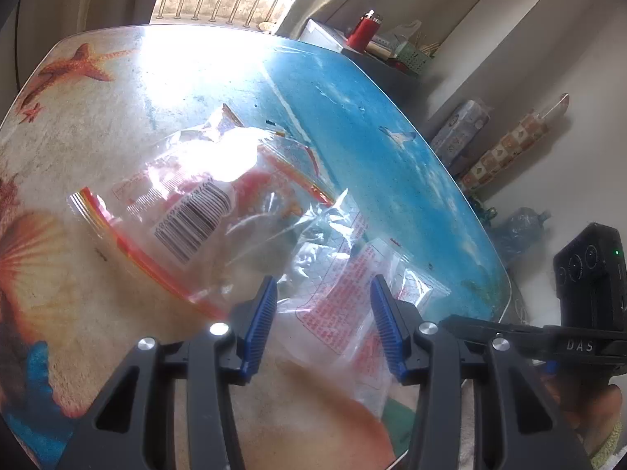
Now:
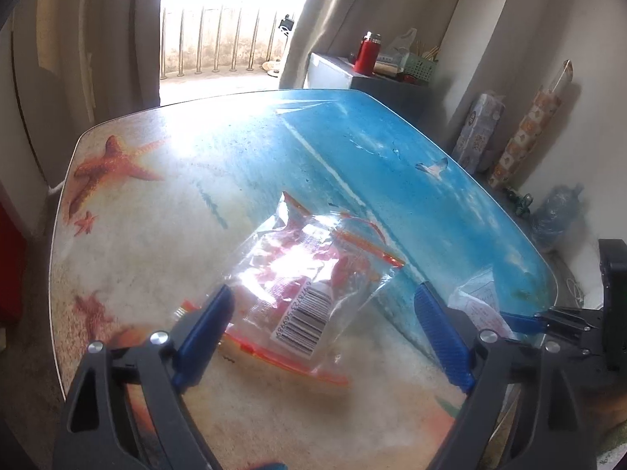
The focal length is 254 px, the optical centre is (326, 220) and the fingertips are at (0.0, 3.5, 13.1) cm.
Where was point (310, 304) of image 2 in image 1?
[203, 201]
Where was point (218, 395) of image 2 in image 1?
[86, 303]
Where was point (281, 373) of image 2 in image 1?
[158, 291]
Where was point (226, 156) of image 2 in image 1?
[183, 71]
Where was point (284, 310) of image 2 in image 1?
[172, 203]
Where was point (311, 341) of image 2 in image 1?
[190, 246]
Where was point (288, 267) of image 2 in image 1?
[196, 164]
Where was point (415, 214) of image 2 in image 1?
[365, 166]
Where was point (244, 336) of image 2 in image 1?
[123, 229]
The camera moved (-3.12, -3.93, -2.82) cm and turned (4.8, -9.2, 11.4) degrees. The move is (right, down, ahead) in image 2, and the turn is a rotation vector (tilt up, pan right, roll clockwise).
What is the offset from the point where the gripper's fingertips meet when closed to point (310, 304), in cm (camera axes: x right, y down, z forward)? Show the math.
In image 1: (203, 201)
Lens distortion: too large to triangulate
Estimated depth ≈ 14.5 cm
Right of the camera ≈ -0.9 cm
Down from the camera ≈ 5.0 cm
From the fingertips = (right, down, depth) - fingertips = (-0.9, 5.0, 14.5) - (0.0, 3.5, 13.1) = (-0.9, 1.5, 1.4) cm
Would the fingertips close on that exact spot? no
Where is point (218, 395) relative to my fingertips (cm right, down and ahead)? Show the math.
In image 1: (86, 303)
Lens distortion: too large to triangulate
Estimated depth ≈ 12.5 cm
Right of the camera ≈ -7.0 cm
Down from the camera ≈ 11.4 cm
From the fingertips = (right, down, depth) - fingertips = (-7.0, 11.4, 12.5) - (0.0, 3.5, 13.1) = (-7.0, 7.9, -0.6) cm
Would the fingertips close on that exact spot? no
